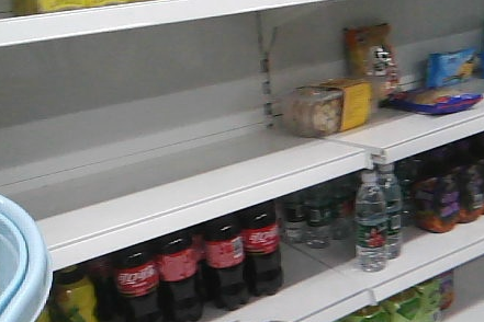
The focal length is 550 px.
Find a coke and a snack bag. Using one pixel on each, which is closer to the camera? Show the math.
Coke: at (259, 219), depth ≈ 105.7 cm
Snack bag: at (369, 47), depth ≈ 129.6 cm
Depths: 105.7 < 129.6
Answer: coke
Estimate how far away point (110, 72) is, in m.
1.054
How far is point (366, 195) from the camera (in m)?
1.097
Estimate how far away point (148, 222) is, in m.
0.809
